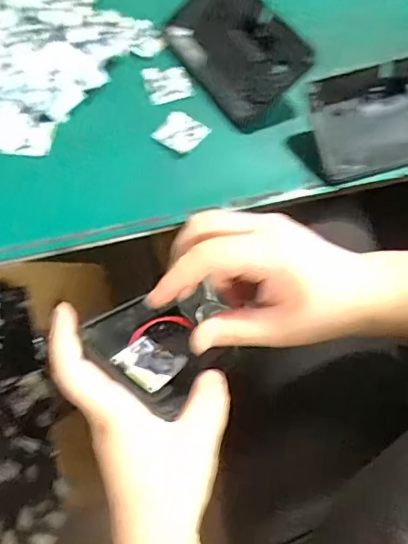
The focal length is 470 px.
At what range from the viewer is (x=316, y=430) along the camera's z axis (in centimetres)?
48.0

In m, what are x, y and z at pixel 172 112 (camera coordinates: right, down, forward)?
(-0.029, -0.145, 0.445)

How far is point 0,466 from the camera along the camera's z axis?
0.737 metres

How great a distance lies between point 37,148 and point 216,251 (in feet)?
0.780

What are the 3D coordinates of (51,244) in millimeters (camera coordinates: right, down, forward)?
(-124, -22, 378)

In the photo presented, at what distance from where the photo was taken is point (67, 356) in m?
0.268

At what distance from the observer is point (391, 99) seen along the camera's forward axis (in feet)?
1.437

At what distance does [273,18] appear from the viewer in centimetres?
45.3

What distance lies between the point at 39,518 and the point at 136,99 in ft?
2.118

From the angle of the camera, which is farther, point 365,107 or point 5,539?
point 5,539

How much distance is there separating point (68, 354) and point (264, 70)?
0.332 meters

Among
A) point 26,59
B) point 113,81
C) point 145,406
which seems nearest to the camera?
point 145,406

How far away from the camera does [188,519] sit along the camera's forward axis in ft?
0.789

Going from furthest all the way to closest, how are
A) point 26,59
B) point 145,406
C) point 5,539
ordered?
point 5,539 → point 26,59 → point 145,406

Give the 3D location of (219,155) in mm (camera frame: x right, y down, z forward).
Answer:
(14, -107, 450)

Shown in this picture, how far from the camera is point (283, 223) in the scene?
0.942 feet

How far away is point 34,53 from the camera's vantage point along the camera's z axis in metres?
0.421

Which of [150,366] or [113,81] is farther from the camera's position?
[113,81]

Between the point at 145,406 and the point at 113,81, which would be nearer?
the point at 145,406

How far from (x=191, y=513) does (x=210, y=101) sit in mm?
356

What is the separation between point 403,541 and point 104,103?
0.418 m

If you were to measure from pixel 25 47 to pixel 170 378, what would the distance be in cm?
31.8

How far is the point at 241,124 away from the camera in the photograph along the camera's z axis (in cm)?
44.2
